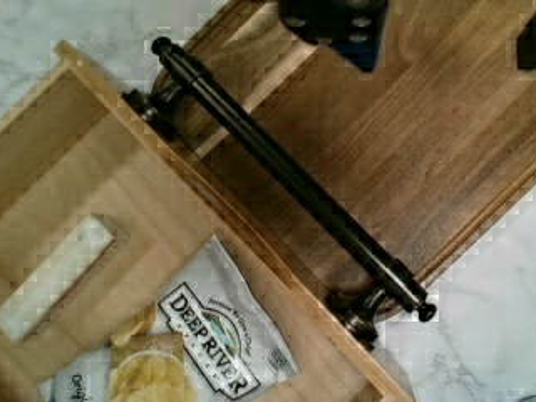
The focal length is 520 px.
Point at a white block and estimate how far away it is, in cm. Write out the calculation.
Position in the image: (54, 277)
Edge pixels: (3, 332), (105, 223)
Size in the image = √((105 − 3)² + (332 − 223)²) = 149 px
Real size ≈ 11.6 cm
Depth = focal length × real size ÷ size in the image = 520 × 11.6 ÷ 149 = 40.5 cm
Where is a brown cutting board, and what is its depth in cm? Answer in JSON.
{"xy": [451, 151], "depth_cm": 45.6}
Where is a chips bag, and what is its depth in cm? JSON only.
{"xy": [210, 344], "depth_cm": 40.3}
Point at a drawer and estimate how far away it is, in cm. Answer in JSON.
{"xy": [59, 168], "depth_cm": 45.7}
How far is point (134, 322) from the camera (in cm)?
41.4
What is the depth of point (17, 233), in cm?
45.5
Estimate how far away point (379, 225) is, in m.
0.45
